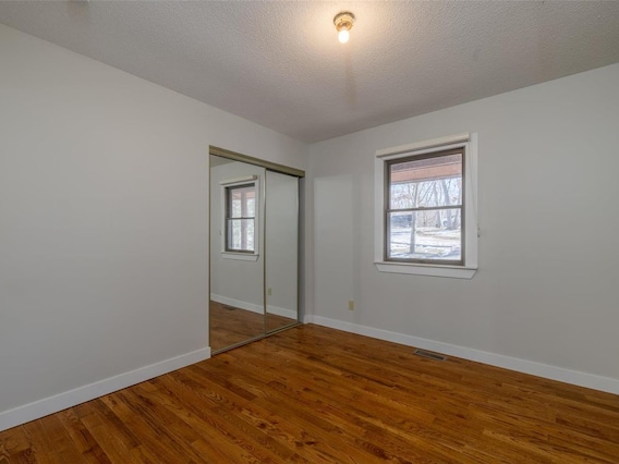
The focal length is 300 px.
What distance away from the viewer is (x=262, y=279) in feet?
12.1

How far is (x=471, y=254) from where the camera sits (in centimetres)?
301

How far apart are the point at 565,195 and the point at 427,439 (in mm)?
2224

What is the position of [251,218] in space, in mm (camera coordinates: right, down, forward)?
(-704, -161, 3579)

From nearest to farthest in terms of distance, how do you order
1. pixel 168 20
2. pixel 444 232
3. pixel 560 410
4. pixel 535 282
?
1. pixel 168 20
2. pixel 560 410
3. pixel 535 282
4. pixel 444 232

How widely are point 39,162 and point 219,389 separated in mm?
2077

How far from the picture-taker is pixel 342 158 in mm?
3963

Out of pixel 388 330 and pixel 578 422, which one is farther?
pixel 388 330

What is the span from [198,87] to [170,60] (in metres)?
0.42

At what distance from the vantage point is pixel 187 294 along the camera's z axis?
9.27 ft

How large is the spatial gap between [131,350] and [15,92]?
200cm

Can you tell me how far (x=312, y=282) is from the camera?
13.8 ft

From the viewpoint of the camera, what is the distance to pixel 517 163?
2.80 metres

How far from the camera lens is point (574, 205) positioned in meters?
2.56

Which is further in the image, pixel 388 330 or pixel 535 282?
pixel 388 330

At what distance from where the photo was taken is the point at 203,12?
1.77m

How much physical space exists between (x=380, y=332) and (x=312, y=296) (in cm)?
106

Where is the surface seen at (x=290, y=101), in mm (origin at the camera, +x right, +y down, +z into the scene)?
(-194, -1276, 2960)

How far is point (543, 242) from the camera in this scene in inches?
106

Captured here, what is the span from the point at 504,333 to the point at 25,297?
3.80m

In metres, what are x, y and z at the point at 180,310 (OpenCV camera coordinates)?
(-1.21, 0.74, 2.77)

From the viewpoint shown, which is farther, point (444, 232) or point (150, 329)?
point (444, 232)

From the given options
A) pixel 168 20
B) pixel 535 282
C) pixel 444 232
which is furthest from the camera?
pixel 444 232
